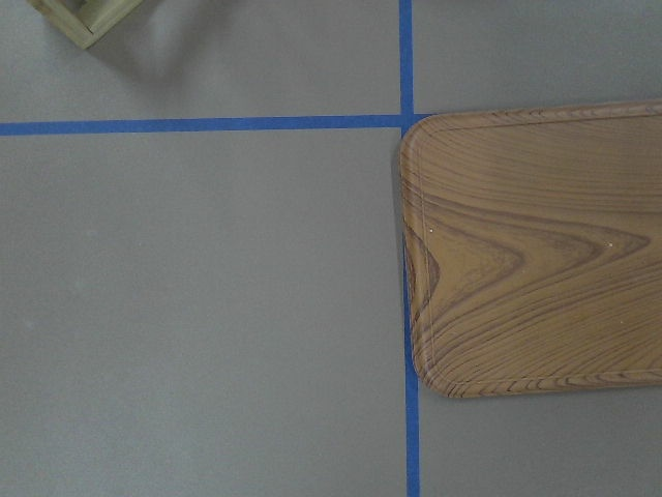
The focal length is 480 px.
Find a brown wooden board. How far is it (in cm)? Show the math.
Pixel: (532, 207)
Edges: (529, 110), (547, 391)
Span in pixels = √((547 - 529)² + (391 - 110)²) = 282 px
True span ≈ 21.3 cm
Distance from the camera = focal length × true span / span in pixels = 480 × 21.3 / 282 = 36.3 cm
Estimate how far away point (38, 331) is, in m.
0.383
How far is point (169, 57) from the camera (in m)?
0.383
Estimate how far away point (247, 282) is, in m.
0.380
